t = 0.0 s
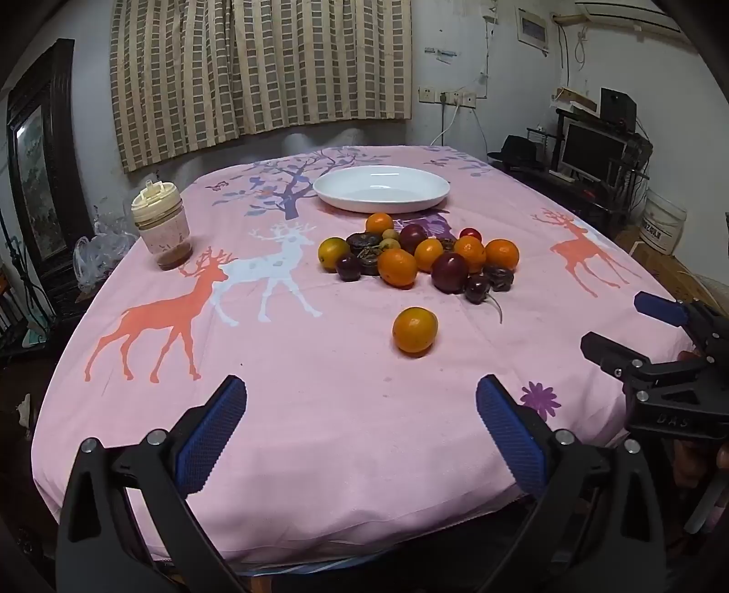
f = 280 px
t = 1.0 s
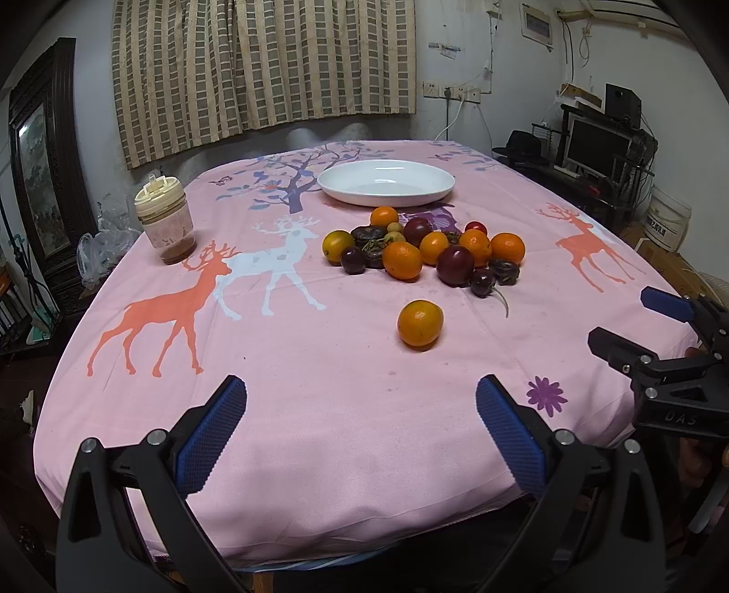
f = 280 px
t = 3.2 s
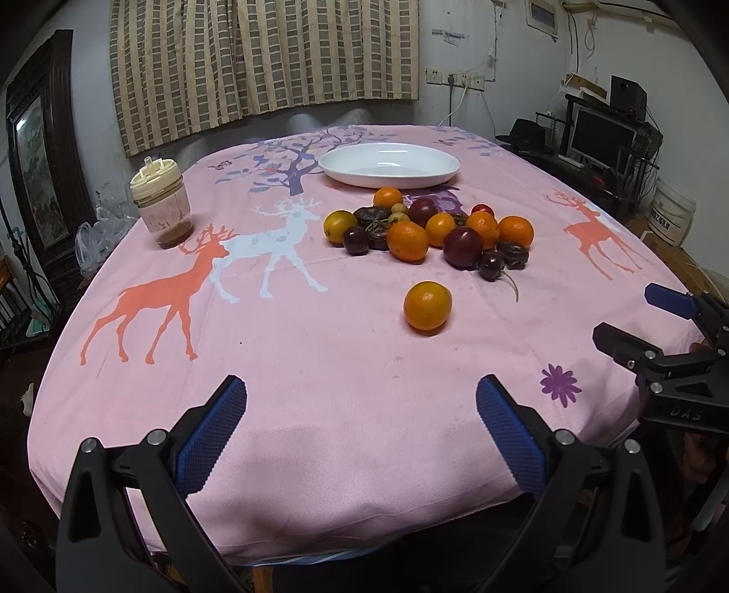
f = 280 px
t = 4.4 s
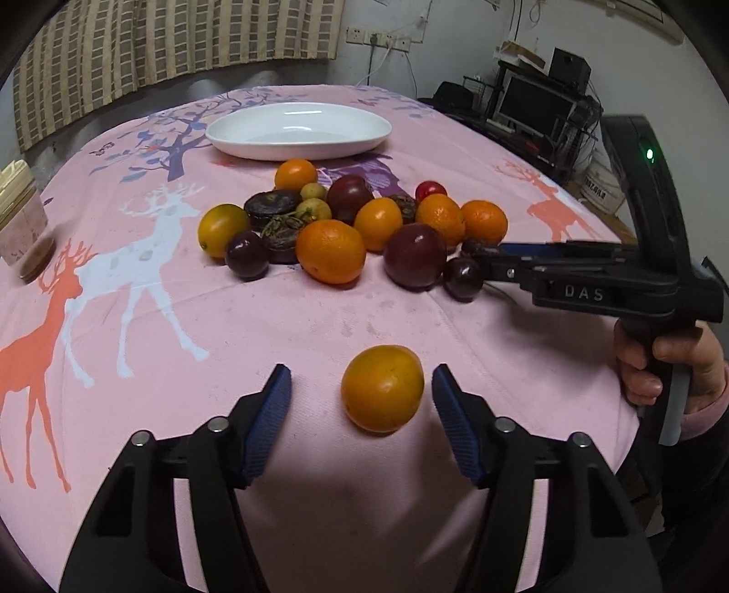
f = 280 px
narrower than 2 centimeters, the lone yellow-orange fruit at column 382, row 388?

no

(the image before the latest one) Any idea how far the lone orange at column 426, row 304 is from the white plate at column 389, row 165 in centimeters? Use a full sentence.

The distance from the lone orange at column 426, row 304 to the white plate at column 389, row 165 is 41.2 centimeters.

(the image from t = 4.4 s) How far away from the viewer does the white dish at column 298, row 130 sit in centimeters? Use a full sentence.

From the look of it, the white dish at column 298, row 130 is 36.2 centimeters from the camera.

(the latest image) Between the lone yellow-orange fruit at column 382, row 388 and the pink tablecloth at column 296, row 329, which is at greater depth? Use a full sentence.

Between the lone yellow-orange fruit at column 382, row 388 and the pink tablecloth at column 296, row 329, the greater distance from the camera belongs to the pink tablecloth.

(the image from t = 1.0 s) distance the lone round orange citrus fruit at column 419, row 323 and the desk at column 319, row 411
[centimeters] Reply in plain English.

Straight-line distance, the lone round orange citrus fruit at column 419, row 323 to the desk at column 319, row 411: 9.8 centimeters.

